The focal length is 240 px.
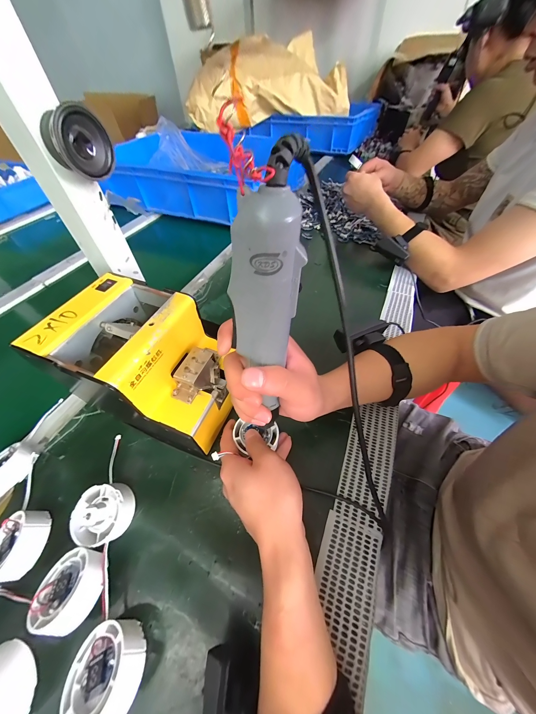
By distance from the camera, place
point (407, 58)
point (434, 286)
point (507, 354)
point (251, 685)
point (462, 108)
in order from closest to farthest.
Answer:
point (251, 685) → point (507, 354) → point (434, 286) → point (462, 108) → point (407, 58)

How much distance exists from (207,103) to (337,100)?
569 millimetres

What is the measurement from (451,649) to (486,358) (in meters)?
0.38

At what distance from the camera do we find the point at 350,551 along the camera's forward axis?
237mm

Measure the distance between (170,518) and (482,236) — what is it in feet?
2.19

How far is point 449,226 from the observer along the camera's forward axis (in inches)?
36.73

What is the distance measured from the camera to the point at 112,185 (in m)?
0.77

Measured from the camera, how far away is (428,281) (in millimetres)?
515

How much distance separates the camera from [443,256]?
471 millimetres

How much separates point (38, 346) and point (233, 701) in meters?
0.31

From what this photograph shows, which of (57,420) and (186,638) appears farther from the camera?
(57,420)

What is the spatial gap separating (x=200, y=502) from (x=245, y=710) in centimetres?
14.4

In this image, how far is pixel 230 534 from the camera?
0.816 feet

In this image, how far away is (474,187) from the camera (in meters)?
0.65

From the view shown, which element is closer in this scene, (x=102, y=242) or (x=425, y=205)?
(x=102, y=242)

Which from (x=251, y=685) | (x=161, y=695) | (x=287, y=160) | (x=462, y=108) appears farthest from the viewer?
(x=462, y=108)

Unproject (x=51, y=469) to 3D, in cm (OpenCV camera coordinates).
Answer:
(-26.8, 13.9, 29.1)

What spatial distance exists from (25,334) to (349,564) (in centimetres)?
38.5

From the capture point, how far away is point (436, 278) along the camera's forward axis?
49.9cm

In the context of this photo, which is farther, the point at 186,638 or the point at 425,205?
the point at 425,205

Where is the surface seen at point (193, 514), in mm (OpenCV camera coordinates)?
(-81, 172, 256)

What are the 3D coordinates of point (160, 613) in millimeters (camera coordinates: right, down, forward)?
(-99, 236, 217)

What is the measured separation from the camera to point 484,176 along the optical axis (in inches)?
24.52
